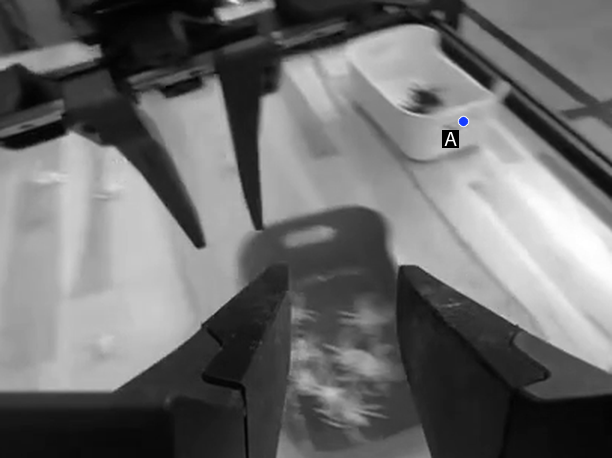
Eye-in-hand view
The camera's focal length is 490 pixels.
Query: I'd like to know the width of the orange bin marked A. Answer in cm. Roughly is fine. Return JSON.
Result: {"value_cm": 17}
